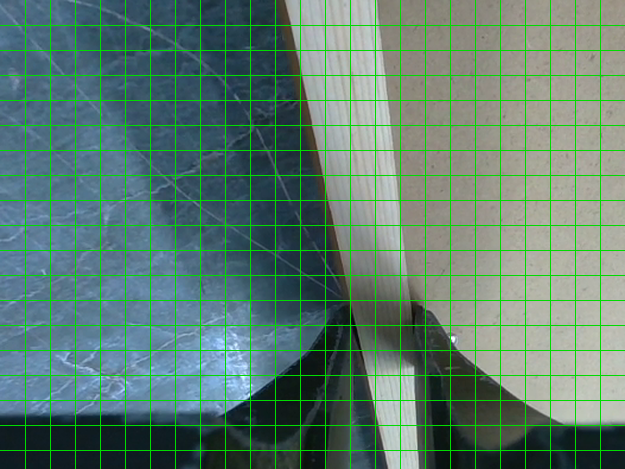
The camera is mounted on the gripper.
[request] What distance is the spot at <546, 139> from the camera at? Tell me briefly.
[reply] 12.5 cm or so.
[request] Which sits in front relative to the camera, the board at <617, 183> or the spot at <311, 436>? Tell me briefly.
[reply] Closer: the spot at <311, 436>
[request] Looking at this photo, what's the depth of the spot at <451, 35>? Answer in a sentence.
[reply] I'd say 10.8 cm.
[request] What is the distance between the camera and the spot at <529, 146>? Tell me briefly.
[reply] Somewhere near 12.6 cm.
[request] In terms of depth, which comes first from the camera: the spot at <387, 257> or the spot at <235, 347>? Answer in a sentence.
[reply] It looks like the spot at <387, 257> is nearer.
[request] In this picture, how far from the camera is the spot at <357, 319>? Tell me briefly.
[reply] Maybe 14.2 cm.
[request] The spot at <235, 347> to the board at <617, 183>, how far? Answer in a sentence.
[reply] The distance is about 12.1 cm.
